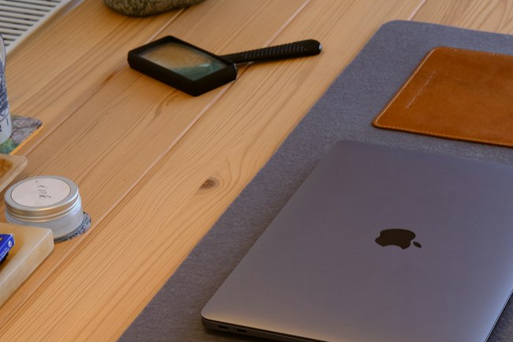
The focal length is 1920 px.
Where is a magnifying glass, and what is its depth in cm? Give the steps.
Position in the image: (204, 62)
Endpoints: (132, 66), (320, 50)
Size in the image = sqrt((320 - 132)**2 + (66 - 50)**2) = 189 px
Physical size ~ 20.2 cm
Distance from the camera = focal length * physical size / size in the image = 1920 * 20.2 / 189 = 205.2 cm
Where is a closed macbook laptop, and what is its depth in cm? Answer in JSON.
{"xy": [391, 253], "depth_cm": 174.2}
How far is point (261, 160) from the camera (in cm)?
191.1
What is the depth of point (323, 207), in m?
1.806
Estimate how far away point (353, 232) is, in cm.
177.2
